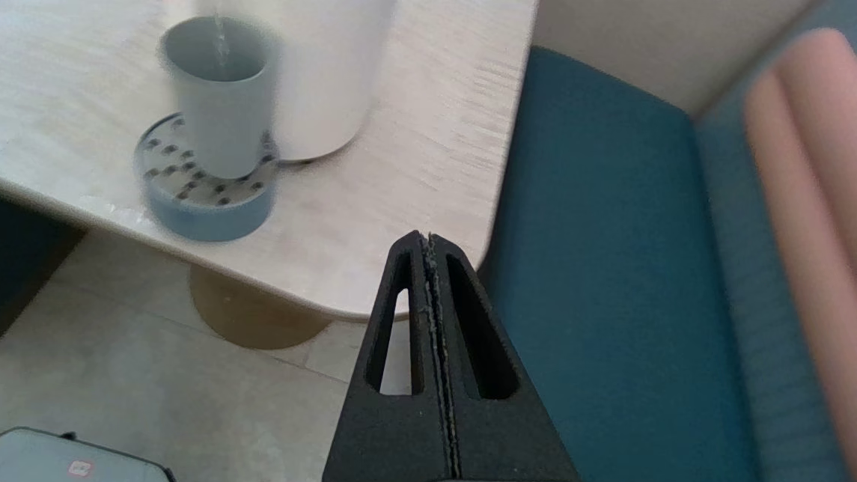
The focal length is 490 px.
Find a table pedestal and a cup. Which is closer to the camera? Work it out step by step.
Table pedestal: pixel (263, 322), depth ≈ 118.5 cm
Cup: pixel (239, 88), depth ≈ 33.6 cm
Comparison: 33.6 < 118.5
Closer: cup
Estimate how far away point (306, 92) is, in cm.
43.3
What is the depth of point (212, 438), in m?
1.03
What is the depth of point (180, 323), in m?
1.14
